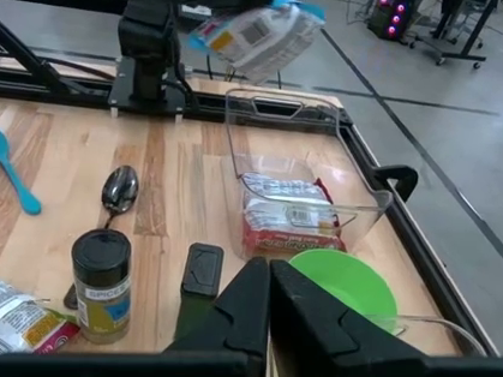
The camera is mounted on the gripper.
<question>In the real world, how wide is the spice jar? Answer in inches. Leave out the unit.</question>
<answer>1.6</answer>
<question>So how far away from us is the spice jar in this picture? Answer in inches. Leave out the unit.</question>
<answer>11.6</answer>
